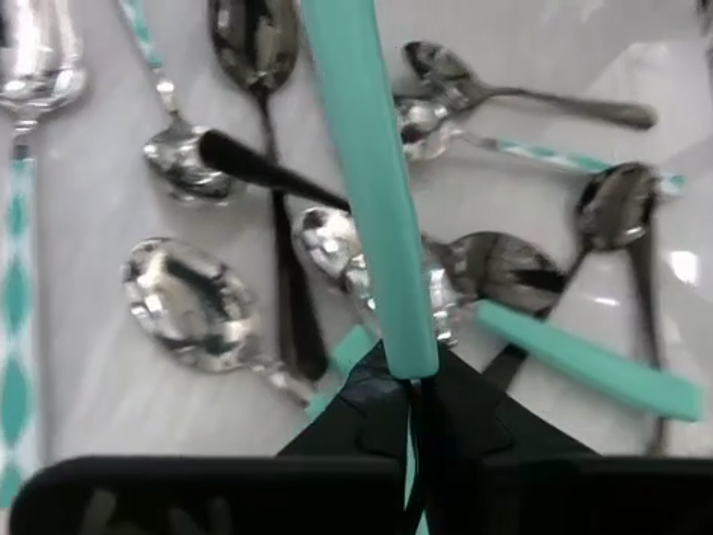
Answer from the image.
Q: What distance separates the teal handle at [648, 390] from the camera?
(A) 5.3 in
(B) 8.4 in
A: B
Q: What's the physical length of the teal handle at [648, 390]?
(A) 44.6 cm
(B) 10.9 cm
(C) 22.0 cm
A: B
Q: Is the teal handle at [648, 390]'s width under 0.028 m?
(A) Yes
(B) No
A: A
